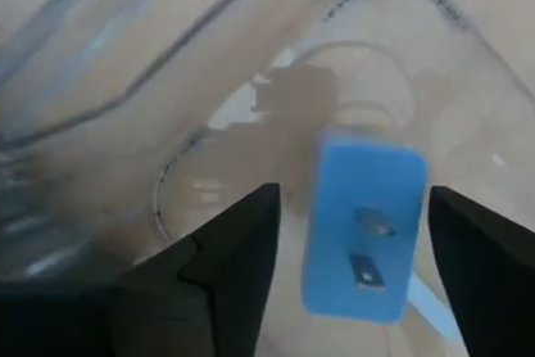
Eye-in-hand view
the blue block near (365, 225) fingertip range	0.3 in.
